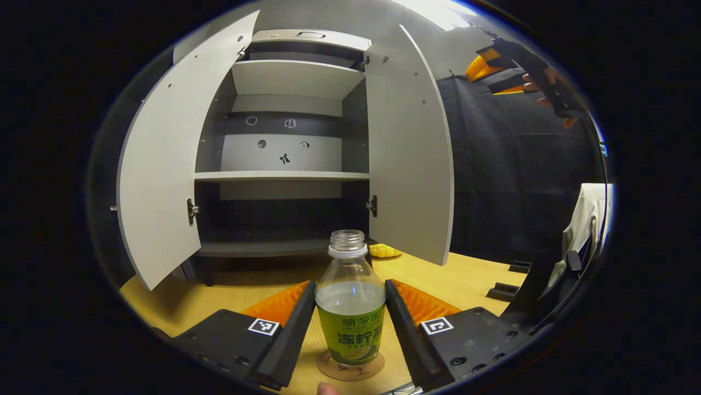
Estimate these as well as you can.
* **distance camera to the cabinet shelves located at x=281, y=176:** 37.4 centimetres
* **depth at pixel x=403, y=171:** 35.3 centimetres
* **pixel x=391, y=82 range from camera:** 35.5 centimetres
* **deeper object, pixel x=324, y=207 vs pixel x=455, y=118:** pixel x=455, y=118
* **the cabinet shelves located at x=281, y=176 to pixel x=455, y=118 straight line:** 122.7 centimetres
